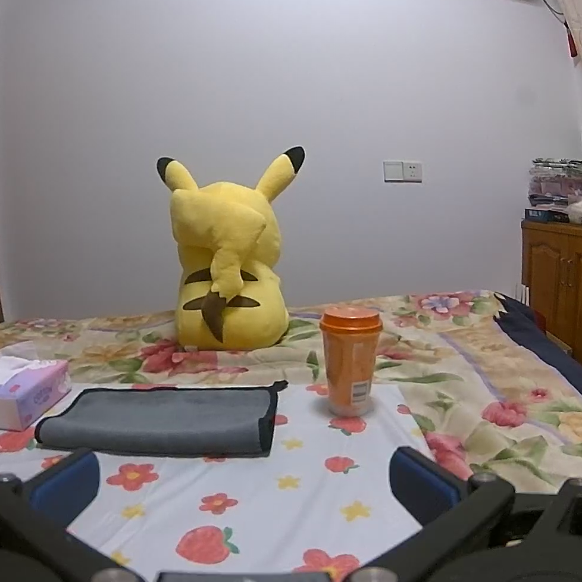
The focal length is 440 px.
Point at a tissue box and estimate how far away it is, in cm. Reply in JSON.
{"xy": [14, 404], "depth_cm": 54.3}
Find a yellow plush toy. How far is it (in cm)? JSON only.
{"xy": [226, 232], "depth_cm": 82.4}
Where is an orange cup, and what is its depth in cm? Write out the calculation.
Location: (351, 329)
Edges: (325, 361), (375, 361)
Size in pixels = 375 - 325 = 50 px
Real size ≈ 6.5 cm
Depth = focal length × real size / size in pixels = 440 × 6.5 / 50 = 57.2 cm
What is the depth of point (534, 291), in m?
1.644
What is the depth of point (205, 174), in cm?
177.5
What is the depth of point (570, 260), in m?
1.325
